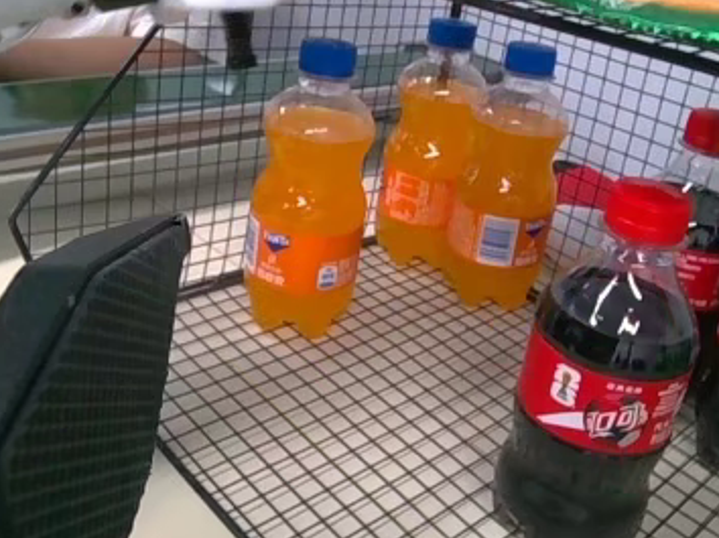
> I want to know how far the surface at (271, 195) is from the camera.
Roughly 44.7 cm.
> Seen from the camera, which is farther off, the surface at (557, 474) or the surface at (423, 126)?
The surface at (423, 126).
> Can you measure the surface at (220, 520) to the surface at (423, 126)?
Roughly 26.7 cm.
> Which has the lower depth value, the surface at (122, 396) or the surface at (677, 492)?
The surface at (122, 396).
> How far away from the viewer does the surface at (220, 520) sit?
Roughly 35.0 cm.
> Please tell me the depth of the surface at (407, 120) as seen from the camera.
Roughly 51.1 cm.
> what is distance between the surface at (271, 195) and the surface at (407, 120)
Roughly 11.5 cm.
